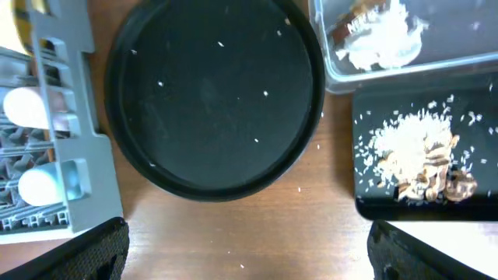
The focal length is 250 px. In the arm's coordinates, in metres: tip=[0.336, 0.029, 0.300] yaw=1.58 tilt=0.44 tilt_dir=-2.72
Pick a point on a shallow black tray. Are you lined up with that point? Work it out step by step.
Shallow black tray: at (475, 117)
Going straight down, the gripper lands at: (283, 156)
Offset right in the picture: about 0.262 m
Offset up in the picture: about 0.060 m
Picture right, in the arm's axes = (cos(yaw), sin(yaw)) = (cos(1.58), sin(1.58)) = (-0.009, 1.000)
Picture up, in the arm's axes = (-sin(yaw), cos(yaw)) = (-1.000, -0.009)
Move = offset right * picture right + offset up * picture up = 0.262 * (-0.009, 1.000) + 0.060 * (-1.000, -0.009) = (-0.062, 0.261) m
Target = tip + move = (0.336, 0.029) + (-0.062, 0.261) = (0.274, 0.290) m
Length of the move = sqrt((-0.062)^2 + 0.261^2) = 0.268 m
Lined up (within 0.02 m)? 0.268 >= 0.02, so no
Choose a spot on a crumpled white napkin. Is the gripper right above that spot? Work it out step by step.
Crumpled white napkin: at (377, 39)
Going straight down, the gripper lands at: (283, 156)
Offset right in the picture: about 0.122 m
Offset up in the picture: about 0.161 m
Picture right, in the arm's axes = (cos(yaw), sin(yaw)) = (cos(1.58), sin(1.58)) = (-0.009, 1.000)
Picture up, in the arm's axes = (-sin(yaw), cos(yaw)) = (-1.000, -0.009)
Move = offset right * picture right + offset up * picture up = 0.122 * (-0.009, 1.000) + 0.161 * (-1.000, -0.009) = (-0.162, 0.121) m
Target = tip + move = (0.336, 0.029) + (-0.162, 0.121) = (0.174, 0.150) m
Length of the move = sqrt((-0.162)^2 + 0.121^2) = 0.202 m
Lined up (within 0.02 m)? 0.202 >= 0.02, so no
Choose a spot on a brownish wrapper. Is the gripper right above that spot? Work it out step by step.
Brownish wrapper: at (351, 28)
Going straight down, the gripper lands at: (283, 156)
Offset right in the picture: about 0.090 m
Offset up in the picture: about 0.177 m
Picture right, in the arm's axes = (cos(yaw), sin(yaw)) = (cos(1.58), sin(1.58)) = (-0.009, 1.000)
Picture up, in the arm's axes = (-sin(yaw), cos(yaw)) = (-1.000, -0.009)
Move = offset right * picture right + offset up * picture up = 0.090 * (-0.009, 1.000) + 0.177 * (-1.000, -0.009) = (-0.178, 0.088) m
Target = tip + move = (0.336, 0.029) + (-0.178, 0.088) = (0.158, 0.117) m
Length of the move = sqrt((-0.178)^2 + 0.088^2) = 0.199 m
Lined up (within 0.02 m)? 0.199 >= 0.02, so no
